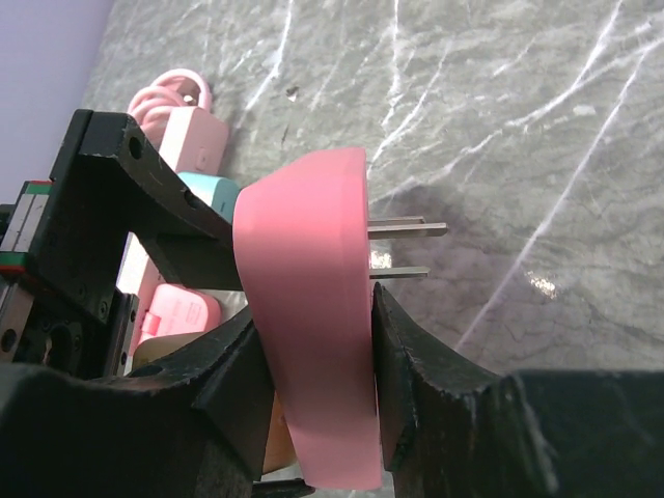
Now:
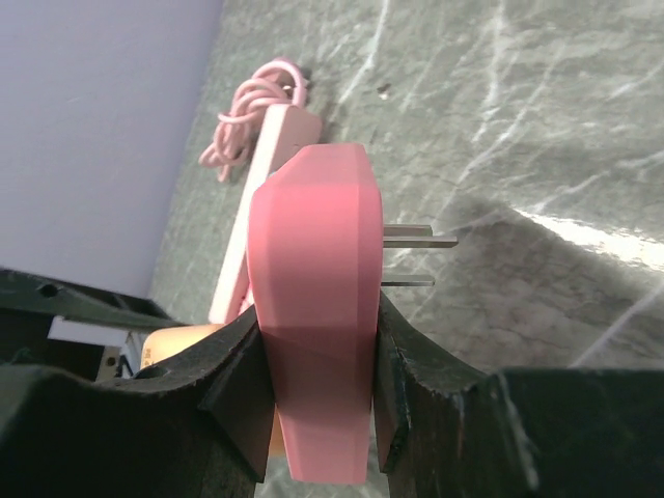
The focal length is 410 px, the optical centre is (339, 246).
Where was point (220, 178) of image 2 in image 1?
hidden
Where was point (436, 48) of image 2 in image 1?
[340, 53]
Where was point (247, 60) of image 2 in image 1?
[136, 83]
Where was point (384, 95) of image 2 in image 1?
[293, 98]
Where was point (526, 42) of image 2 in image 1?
[420, 41]
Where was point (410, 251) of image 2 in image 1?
hidden
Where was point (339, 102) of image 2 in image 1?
[246, 109]
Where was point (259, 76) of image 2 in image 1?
[159, 84]
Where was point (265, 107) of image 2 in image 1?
[165, 115]
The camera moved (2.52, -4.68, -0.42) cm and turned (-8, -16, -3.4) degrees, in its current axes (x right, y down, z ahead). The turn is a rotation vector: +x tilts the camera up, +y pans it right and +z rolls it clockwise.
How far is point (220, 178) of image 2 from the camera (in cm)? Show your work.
Match in image 1: hidden, so can't triangulate
Depth ≈ 49.7 cm
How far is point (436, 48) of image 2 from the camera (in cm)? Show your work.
Match in image 1: (340, 53)
Lens distortion: small
With the camera's turn undone = (340, 53) rotated by (8, 16, 3.4) degrees = (478, -30)
Parallax in y = -30 - 48 = -78 px
Pixels from centre = -30 - 246 = -276 px
Depth = (focal length * move down - pixels from centre * move ahead) / parallax = (410 * (-4.68) - (-276) * (-0.42)) / (-78) = (-1918.8 - 115.92) / (-78) = -2034.72 / (-78) = 26.1 cm
